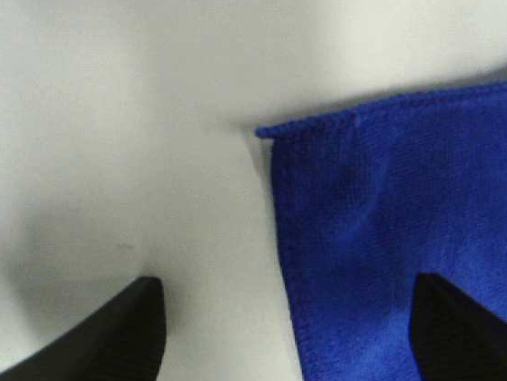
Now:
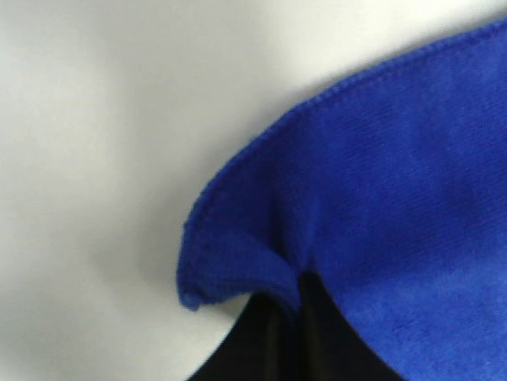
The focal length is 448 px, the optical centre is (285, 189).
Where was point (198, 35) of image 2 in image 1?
out of view
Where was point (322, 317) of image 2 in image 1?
on the gripper
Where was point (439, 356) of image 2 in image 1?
out of view
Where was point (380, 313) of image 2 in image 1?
out of view
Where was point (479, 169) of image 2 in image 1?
out of view
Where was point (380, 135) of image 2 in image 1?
out of view
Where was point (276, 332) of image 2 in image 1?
on the gripper
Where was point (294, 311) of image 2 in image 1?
on the gripper
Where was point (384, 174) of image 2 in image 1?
out of view
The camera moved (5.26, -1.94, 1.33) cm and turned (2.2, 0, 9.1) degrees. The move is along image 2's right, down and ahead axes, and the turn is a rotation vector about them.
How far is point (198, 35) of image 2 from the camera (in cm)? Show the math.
In image 1: out of view, so can't triangulate
Estimated depth ≈ 10.5 cm
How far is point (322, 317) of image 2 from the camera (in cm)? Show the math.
In image 1: it moves with the camera, so can't triangulate
Estimated depth ≈ 9.3 cm
